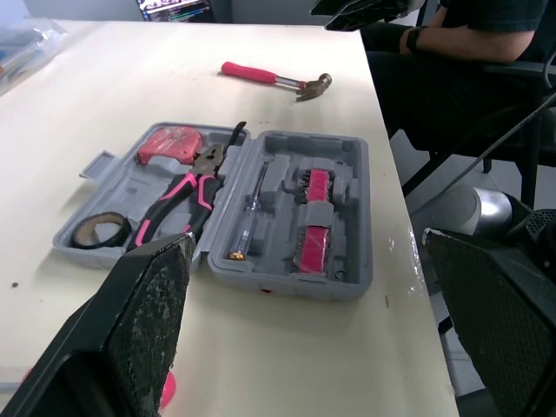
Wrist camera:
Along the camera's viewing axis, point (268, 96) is 48 centimetres out.
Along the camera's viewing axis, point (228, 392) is 20 centimetres out.
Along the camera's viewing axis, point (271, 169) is 33 centimetres out.
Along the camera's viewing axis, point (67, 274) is 26 centimetres out.
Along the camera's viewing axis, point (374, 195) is 32 centimetres out.
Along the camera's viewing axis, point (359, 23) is 37 centimetres out.
